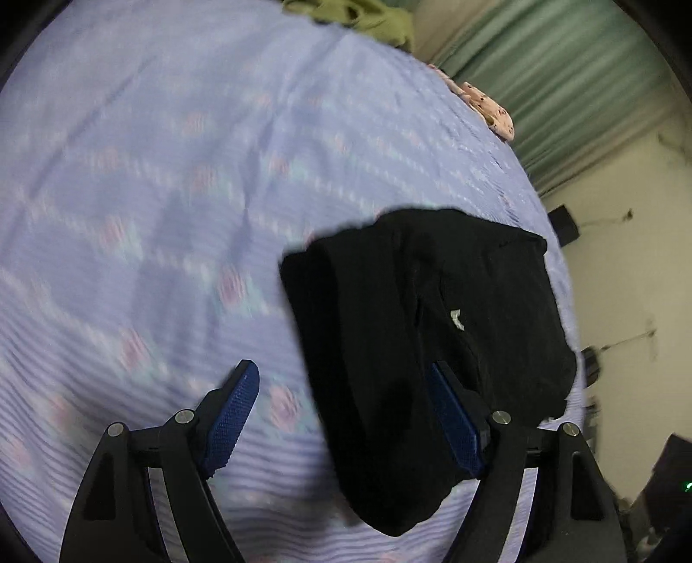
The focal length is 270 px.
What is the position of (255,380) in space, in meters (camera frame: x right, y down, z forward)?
(-0.037, 0.037, 0.104)

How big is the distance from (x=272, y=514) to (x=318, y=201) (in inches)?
7.40

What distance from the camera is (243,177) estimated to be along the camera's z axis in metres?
0.148

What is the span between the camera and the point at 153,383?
0.306 ft

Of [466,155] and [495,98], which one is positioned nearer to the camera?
[466,155]

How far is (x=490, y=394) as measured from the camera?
0.194 m

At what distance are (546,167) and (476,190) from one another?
2231 millimetres

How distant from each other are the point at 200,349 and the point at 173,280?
37 millimetres

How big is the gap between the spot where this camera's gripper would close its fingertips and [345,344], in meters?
0.011

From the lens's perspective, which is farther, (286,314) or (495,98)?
(495,98)

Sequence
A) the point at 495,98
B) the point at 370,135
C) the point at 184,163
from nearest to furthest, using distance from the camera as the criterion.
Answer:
the point at 184,163
the point at 370,135
the point at 495,98

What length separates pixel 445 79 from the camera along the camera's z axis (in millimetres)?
707

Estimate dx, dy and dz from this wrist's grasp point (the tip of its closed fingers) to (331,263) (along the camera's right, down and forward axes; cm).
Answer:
(-0.6, -5.1, 0.7)

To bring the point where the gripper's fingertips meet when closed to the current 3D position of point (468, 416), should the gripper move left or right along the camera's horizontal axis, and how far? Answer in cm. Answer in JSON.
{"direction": "right", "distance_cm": 4.1}

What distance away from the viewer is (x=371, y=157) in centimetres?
21.7

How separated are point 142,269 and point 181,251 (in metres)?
0.023

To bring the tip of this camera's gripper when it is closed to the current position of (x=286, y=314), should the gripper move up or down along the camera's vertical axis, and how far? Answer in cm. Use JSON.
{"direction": "up", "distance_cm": 2.4}

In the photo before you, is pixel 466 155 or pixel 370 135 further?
pixel 466 155

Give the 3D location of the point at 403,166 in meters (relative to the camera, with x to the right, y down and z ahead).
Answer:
(0.062, -0.127, 0.240)

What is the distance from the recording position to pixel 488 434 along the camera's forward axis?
0.063 meters

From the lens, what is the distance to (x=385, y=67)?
1.253 ft

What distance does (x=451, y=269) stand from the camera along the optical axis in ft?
0.668

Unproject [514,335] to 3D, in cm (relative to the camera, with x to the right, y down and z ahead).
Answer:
(19.0, 4.7, 24.6)

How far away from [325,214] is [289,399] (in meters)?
0.116

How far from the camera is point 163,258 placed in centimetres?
11.2

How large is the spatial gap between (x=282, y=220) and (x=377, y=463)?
0.468ft

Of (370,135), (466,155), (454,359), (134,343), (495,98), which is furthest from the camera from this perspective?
(495,98)
